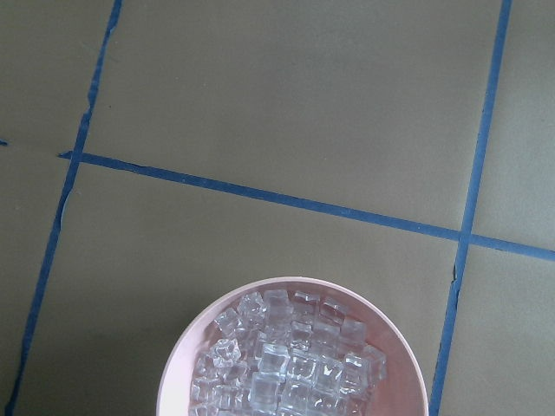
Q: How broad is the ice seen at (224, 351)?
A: 2.5 cm.
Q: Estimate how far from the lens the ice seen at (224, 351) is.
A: 34.6 cm.
